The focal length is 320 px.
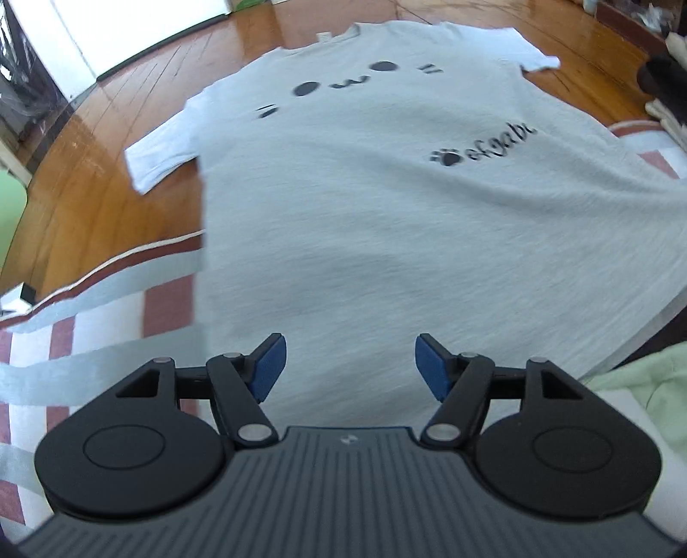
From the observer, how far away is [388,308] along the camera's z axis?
0.22m

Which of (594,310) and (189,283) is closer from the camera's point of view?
(594,310)

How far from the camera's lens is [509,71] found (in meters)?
0.35

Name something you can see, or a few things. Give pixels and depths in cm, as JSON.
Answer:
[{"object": "grey T-shirt", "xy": [387, 206], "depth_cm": 26.1}, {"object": "wooden floor", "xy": [107, 172], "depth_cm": 42.1}, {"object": "striped rug", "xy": [129, 309], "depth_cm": 28.2}]

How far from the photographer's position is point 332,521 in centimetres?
4.1

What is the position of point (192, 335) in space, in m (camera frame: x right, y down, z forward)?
(-0.138, 0.048, 0.256)

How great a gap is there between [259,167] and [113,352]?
249 millimetres

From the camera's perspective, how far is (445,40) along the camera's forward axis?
417 mm

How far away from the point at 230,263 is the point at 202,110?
0.34 m

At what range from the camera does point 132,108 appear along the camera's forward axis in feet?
1.74

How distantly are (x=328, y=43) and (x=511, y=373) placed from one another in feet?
1.96

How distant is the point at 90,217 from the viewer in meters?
0.37

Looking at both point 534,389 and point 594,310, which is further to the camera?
point 594,310

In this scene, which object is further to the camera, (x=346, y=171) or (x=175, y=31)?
(x=175, y=31)

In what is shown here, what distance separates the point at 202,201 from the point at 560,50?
67.9cm

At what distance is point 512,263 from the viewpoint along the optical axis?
218 mm

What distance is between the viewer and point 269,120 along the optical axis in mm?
357

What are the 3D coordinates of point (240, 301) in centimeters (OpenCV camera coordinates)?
(-8.4, 1.6, 23.7)
